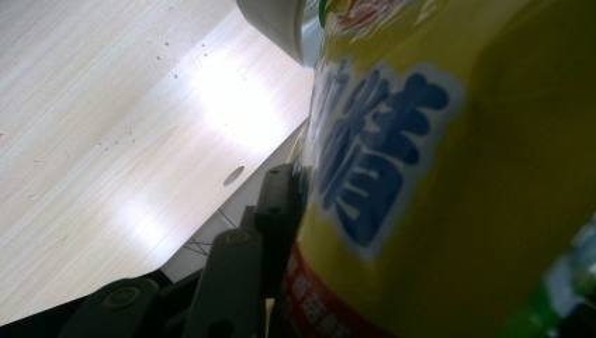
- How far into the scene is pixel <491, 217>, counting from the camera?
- Roughly 5.0 cm
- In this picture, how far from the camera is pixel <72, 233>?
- Roughly 26.5 cm
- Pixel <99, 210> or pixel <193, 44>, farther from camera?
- Pixel <99, 210>
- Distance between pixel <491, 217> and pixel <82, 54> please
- Roughly 20.0 cm
